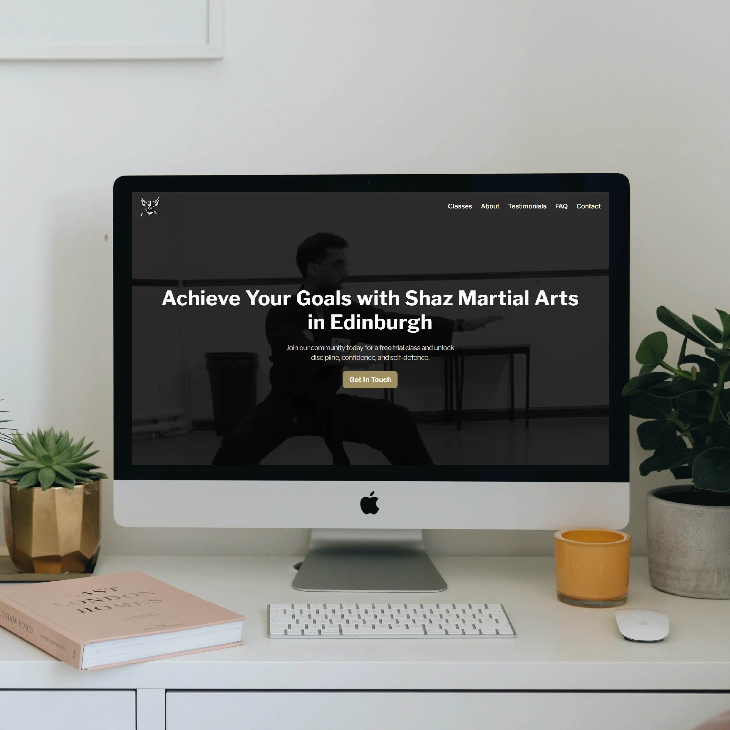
Question: Estimate the camera's range to the imac computer. Answer in a sentence.
Answer: Along the camera's viewing axis, the imac computer is 141 cm out.

Question: Distance from camera to the point at (243, 103) minus distance to the apple keyboard near (388, 620): what is it? Answer in a sentence.
Answer: From the viewpoint, the point at (243, 103) is farther than the apple keyboard near (388, 620) by approximately 32 cm.

Question: What's the z-distance of the aluminum monitor stand near (369, 563) from the camera? Answer in a sentence.
Answer: The aluminum monitor stand near (369, 563) is at a depth of 144 cm.

Question: What's the range from the camera to the glass candle holder? Use a full sentence.
Answer: The distance from the camera to the glass candle holder comes out to 132 cm.

Question: Estimate the distance from the camera to the point at (566, 434). Answer in a sentence.
Answer: The point at (566, 434) lies at roughly 140 cm from the camera.

Question: the point at (84, 423) further than 94 cm from cam
Answer: Yes

Question: Need depth of the point at (490, 213) from the camera. Tell me briefly.
Answer: The depth of the point at (490, 213) is 141 cm.

